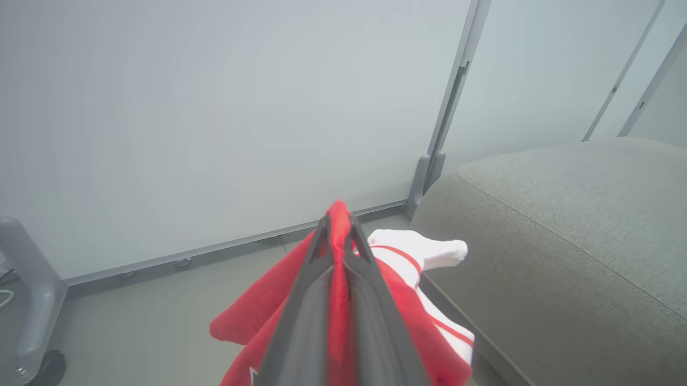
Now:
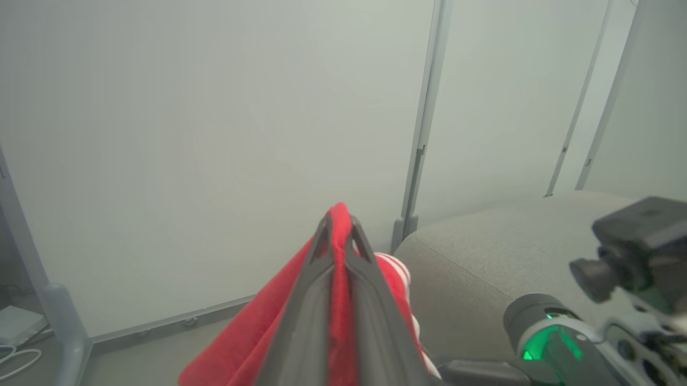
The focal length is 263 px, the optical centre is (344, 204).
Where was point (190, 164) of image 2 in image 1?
[161, 59]
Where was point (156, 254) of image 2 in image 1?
[130, 184]
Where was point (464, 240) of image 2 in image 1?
[524, 181]
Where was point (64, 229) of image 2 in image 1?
[1, 146]
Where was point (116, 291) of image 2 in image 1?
[85, 227]
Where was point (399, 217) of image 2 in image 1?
[425, 154]
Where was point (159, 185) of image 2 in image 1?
[121, 88]
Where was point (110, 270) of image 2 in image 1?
[72, 202]
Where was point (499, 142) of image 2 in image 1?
[551, 69]
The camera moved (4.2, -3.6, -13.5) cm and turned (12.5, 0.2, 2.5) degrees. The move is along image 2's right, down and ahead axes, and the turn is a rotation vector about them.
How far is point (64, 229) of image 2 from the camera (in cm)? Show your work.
In image 1: (1, 146)
Lens distortion: too large to triangulate
Depth ≈ 49.4 cm
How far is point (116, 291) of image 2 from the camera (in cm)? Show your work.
In image 1: (85, 227)
Lens distortion: too large to triangulate
Depth ≈ 58.2 cm
